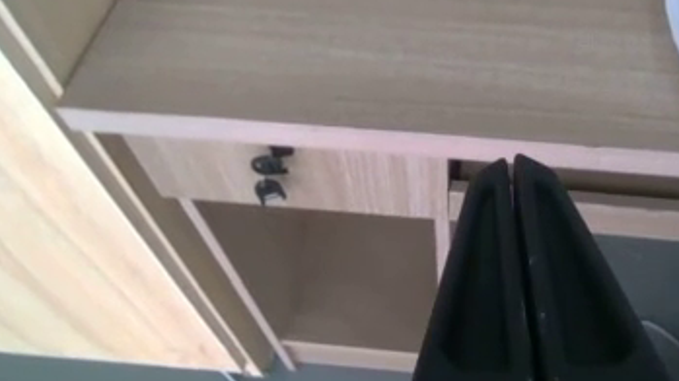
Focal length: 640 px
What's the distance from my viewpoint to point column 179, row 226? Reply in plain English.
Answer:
Relative to the camera, point column 179, row 226 sits at a depth of 31.2 in.
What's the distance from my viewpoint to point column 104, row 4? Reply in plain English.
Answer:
Relative to the camera, point column 104, row 4 sits at a depth of 25.1 in.
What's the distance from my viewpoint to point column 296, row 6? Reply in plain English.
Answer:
Relative to the camera, point column 296, row 6 sits at a depth of 24.1 in.
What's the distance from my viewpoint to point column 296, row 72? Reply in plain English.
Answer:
Relative to the camera, point column 296, row 72 sits at a depth of 22.2 in.
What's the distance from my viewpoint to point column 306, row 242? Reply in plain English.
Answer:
Relative to the camera, point column 306, row 242 sits at a depth of 46.7 in.
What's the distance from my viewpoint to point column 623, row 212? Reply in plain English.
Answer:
Relative to the camera, point column 623, row 212 sits at a depth of 22.6 in.
